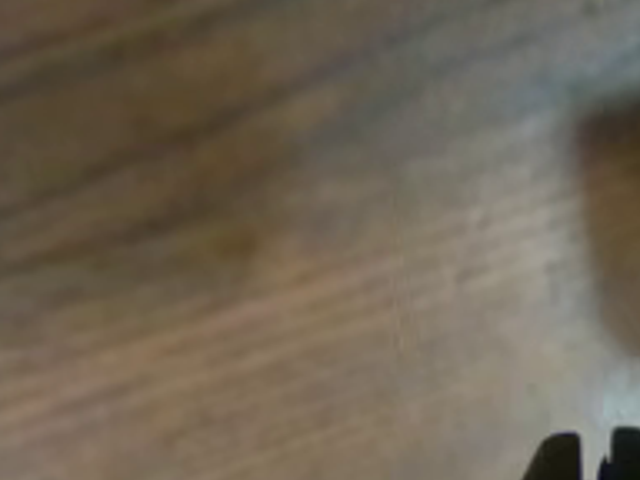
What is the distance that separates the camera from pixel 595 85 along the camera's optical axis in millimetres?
115

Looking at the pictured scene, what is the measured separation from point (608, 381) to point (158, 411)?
0.052 m

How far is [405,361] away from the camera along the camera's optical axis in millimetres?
123

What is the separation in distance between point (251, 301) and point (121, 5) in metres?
0.033

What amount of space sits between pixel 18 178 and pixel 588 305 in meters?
0.062

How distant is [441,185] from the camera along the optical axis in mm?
116

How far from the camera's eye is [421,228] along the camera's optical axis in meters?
0.117

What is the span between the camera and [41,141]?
0.105 metres

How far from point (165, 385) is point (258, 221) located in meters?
0.019

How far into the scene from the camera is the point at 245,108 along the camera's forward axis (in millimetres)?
108

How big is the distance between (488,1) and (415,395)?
0.148 feet

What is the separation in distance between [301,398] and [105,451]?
0.019m

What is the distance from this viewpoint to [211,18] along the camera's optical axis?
103mm

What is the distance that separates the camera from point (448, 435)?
0.129 metres

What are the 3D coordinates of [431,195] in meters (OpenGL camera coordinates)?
(0.012, 0.005, -0.116)

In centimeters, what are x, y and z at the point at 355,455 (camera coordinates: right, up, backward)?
(0.5, -2.4, -12.7)

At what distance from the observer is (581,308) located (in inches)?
4.97

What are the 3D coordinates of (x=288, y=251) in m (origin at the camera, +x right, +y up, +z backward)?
(-0.003, -0.001, -0.115)
